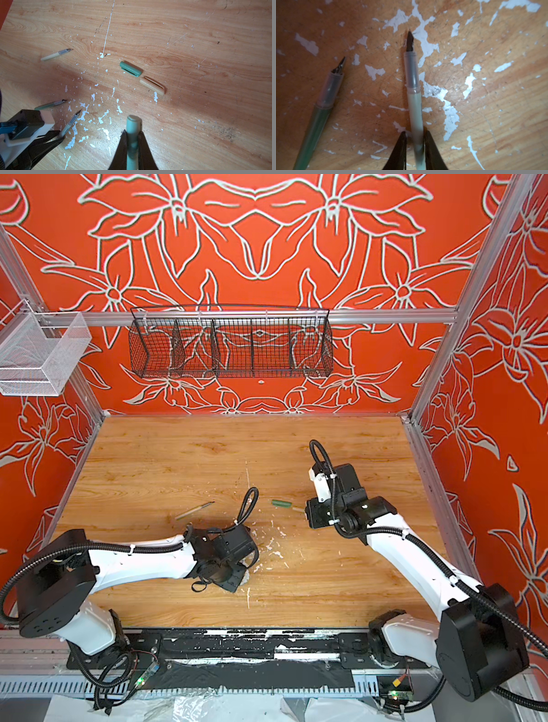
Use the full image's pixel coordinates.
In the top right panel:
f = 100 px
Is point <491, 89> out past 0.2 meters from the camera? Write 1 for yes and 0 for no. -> 0
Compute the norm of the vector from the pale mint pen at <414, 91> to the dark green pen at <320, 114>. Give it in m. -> I'd say 0.081 meters.
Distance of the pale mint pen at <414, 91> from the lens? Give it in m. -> 0.077 meters from the camera.
